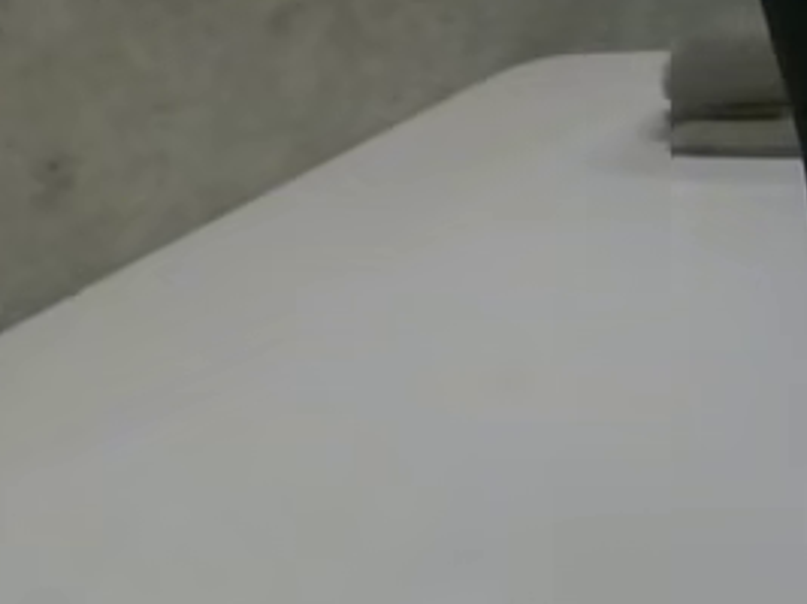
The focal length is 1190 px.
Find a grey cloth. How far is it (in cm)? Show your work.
Location: (726, 89)
Edge pixels: (725, 35), (732, 156)
Apparent size = √((732 - 725)² + (156 - 35)²) = 121 px
True size ≈ 6.4 cm
Depth = focal length × true size / apparent size = 1190 × 6.4 / 121 = 62.9 cm
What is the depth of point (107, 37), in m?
0.736
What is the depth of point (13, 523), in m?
0.468
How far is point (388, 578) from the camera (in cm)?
36.7
